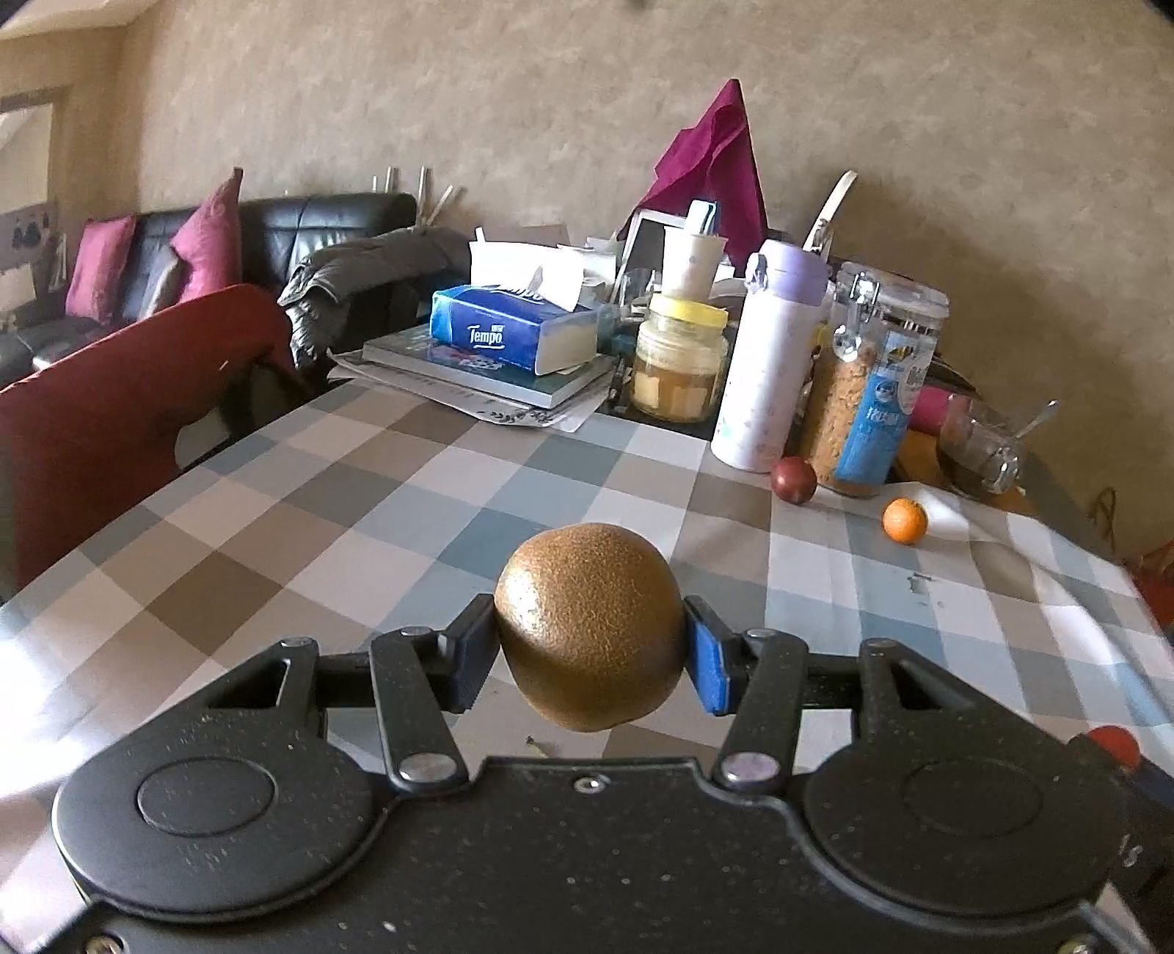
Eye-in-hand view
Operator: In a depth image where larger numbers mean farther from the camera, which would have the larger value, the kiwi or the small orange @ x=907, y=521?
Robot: The small orange
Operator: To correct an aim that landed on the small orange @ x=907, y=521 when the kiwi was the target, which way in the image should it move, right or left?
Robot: Left
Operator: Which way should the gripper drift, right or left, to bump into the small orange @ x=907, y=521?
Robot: Right
